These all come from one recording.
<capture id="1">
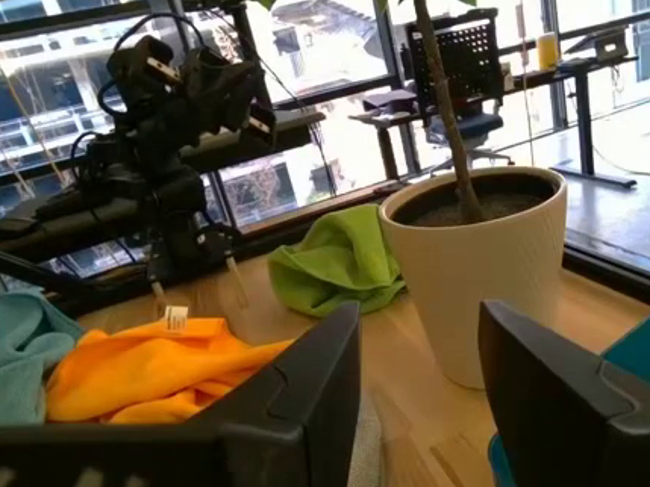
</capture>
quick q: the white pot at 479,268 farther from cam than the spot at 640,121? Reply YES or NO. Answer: NO
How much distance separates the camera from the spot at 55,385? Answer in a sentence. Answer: I'd say 0.50 meters.
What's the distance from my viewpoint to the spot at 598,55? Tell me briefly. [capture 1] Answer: Roughly 2.47 meters.
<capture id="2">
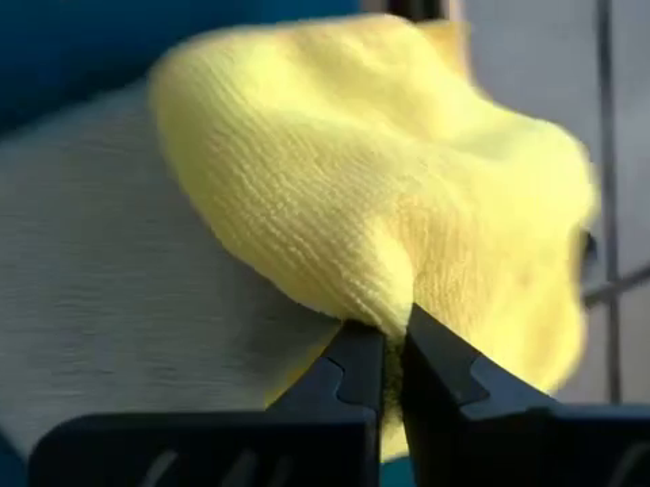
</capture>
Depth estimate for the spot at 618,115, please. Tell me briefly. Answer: Roughly 0.38 meters from the viewpoint.
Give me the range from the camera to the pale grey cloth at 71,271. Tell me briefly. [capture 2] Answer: 0.16 meters.
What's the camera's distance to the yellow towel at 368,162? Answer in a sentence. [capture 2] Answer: The yellow towel at 368,162 sits about 0.11 meters away.
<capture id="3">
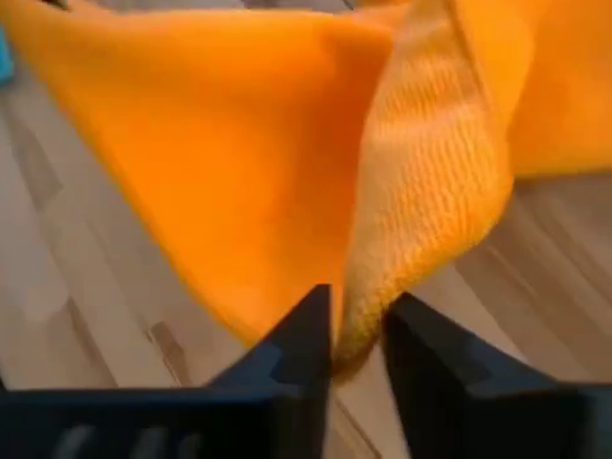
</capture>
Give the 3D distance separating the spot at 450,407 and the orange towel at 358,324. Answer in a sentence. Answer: I'd say 0.03 meters.
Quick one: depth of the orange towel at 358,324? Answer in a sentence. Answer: I'd say 0.09 meters.
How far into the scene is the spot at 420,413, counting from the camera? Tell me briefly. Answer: Approximately 0.07 meters.
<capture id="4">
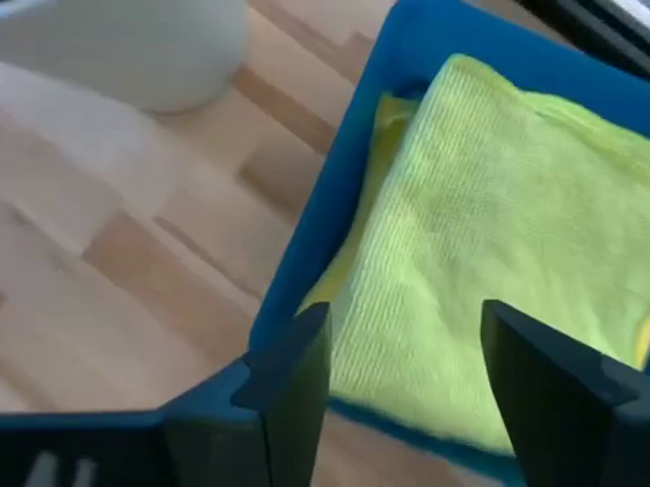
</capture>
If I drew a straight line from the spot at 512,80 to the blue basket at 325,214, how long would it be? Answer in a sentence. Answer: They're about 0.10 meters apart.
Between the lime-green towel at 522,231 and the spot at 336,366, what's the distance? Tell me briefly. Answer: ~0.09 meters
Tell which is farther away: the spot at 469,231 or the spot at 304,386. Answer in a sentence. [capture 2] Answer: It would be the spot at 469,231.
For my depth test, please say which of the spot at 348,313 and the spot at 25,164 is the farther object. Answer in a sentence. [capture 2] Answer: The spot at 25,164 sits farther back.
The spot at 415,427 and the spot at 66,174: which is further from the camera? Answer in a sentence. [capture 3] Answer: The spot at 66,174, it's more distant.
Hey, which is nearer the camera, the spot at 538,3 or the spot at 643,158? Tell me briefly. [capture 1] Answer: The spot at 643,158, I think.
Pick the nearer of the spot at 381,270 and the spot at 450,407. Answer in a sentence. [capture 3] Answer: The nearer one is the spot at 450,407.
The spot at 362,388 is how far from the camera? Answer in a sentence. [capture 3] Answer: It's 0.22 meters away.
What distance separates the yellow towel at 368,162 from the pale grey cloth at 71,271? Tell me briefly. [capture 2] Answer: approx 0.12 meters
